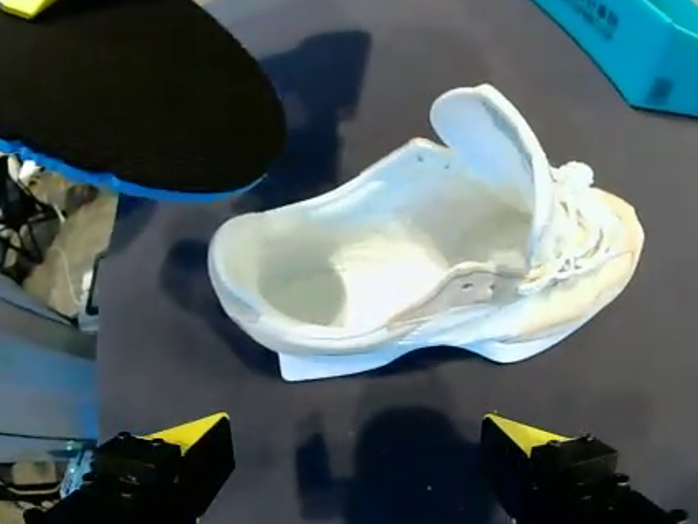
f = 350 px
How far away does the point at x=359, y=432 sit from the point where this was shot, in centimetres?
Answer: 21.6cm
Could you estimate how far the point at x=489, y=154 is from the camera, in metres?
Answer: 0.142m
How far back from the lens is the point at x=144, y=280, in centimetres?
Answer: 29.8cm
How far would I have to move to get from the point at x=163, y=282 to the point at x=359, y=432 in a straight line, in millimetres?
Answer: 220mm
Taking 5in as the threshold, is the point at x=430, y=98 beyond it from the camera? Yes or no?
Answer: yes
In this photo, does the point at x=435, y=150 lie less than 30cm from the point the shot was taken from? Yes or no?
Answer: yes
